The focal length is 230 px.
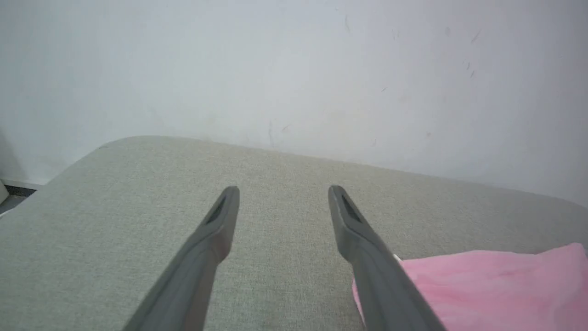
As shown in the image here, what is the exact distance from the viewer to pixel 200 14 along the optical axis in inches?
16.82

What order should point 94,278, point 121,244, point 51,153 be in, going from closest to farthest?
point 94,278 → point 121,244 → point 51,153

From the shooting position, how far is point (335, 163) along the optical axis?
0.43 m

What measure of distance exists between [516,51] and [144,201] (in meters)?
0.74

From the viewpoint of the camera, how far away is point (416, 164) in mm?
611

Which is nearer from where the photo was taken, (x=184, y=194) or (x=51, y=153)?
(x=184, y=194)

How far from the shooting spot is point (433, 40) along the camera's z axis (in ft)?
1.46

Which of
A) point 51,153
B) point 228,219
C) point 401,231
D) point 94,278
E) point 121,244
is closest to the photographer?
point 228,219

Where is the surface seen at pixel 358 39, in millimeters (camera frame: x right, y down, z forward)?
(129, -272, 448)

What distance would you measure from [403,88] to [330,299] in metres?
0.48

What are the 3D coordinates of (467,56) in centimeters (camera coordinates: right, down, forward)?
(36.5, -24.9, 45.9)

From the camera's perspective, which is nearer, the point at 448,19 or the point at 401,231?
the point at 401,231

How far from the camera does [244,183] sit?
317mm

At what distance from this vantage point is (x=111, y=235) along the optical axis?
0.22 metres

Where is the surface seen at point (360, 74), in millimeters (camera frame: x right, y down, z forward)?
(143, -218, 485)

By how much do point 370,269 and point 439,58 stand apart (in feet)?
1.83

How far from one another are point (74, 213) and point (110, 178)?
68 millimetres

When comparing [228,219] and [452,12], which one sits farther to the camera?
[452,12]

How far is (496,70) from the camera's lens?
1.551 feet

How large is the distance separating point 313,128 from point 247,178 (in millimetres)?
282

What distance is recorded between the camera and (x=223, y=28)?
44.0 centimetres

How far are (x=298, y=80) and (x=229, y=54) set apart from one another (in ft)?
0.50

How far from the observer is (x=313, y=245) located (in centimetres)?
24.3
